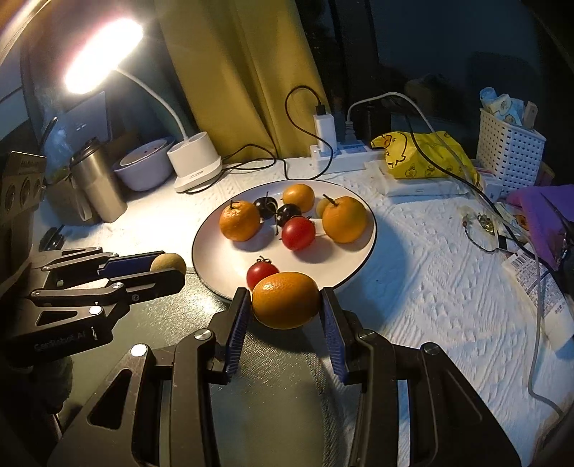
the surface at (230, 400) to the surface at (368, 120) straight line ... 36.8 centimetres
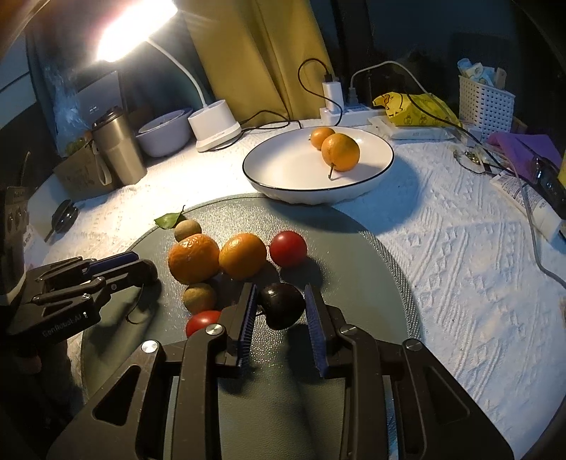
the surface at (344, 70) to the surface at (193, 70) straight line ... 32.9 centimetres
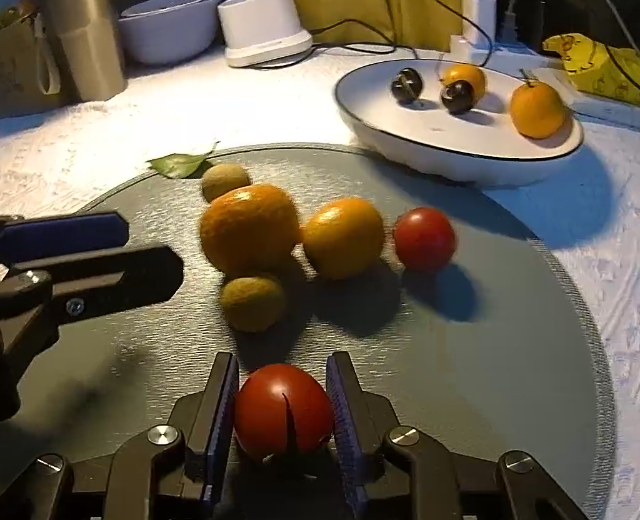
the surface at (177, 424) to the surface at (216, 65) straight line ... 42.9 centimetres
